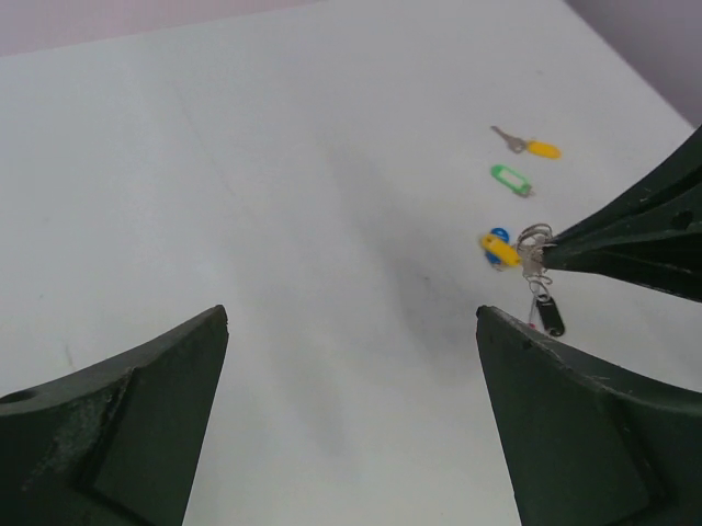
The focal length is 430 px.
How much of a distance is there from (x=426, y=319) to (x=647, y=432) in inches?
14.45

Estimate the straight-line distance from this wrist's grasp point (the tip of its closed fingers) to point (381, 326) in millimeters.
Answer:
273

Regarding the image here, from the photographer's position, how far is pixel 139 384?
3.53 inches

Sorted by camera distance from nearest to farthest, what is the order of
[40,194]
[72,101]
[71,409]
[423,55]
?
[71,409]
[40,194]
[72,101]
[423,55]

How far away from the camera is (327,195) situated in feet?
1.55

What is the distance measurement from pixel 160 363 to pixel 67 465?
0.107ft

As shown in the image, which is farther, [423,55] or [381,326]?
[423,55]

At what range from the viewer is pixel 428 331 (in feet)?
1.39

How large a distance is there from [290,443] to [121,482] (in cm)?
29.4

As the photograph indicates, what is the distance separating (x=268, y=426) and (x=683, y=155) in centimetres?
33.3

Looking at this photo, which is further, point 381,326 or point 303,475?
point 381,326

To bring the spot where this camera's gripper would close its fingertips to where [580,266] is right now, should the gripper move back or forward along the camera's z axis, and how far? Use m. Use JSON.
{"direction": "forward", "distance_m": 0.084}

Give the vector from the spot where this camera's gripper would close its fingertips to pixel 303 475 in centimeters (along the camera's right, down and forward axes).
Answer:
(-4.0, 15.3, 19.9)

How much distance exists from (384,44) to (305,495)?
0.57 meters

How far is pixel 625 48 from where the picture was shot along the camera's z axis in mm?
747

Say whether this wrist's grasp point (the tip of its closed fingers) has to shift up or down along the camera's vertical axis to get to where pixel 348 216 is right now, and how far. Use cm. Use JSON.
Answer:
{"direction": "up", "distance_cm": 7.2}

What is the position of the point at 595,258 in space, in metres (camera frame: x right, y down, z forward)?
(0.126, -0.004, 0.224)

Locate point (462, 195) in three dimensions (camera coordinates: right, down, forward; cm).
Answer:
(12.7, -8.4, 50.7)

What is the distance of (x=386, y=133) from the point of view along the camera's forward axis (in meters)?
0.53

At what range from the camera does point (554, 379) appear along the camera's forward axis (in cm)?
9.3

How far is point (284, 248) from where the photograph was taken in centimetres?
43.7

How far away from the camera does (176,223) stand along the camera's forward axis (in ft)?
1.40

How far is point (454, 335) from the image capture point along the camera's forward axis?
42.6 cm

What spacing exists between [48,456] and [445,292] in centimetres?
40.7

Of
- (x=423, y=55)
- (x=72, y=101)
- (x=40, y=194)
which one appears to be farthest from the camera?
(x=423, y=55)

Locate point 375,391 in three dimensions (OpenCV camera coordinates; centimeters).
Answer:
(1.9, 11.4, 38.8)

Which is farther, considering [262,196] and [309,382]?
[262,196]
